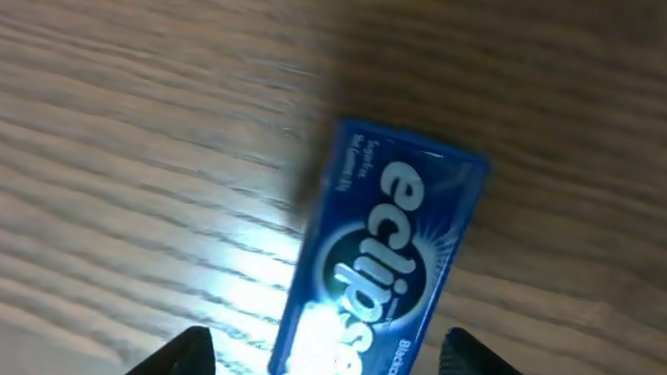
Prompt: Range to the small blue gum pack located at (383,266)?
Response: 10.5cm.

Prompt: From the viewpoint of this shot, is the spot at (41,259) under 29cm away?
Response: Yep.

